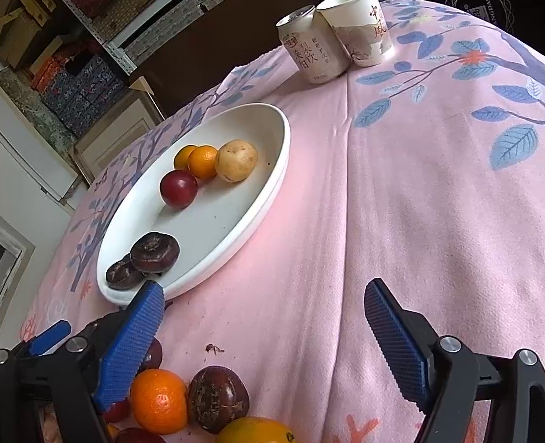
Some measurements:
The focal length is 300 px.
measured depth of the paper cup at (359, 24) - 10in
closest to lens, the mandarin at (157, 400) or the drink can at (309, 47) - the mandarin
straight-line distance the drink can at (309, 47) to the paper cup at (359, 24) - 3in
farther from camera (the spot at (483, 101) vs the spot at (29, 337)) - the spot at (29, 337)
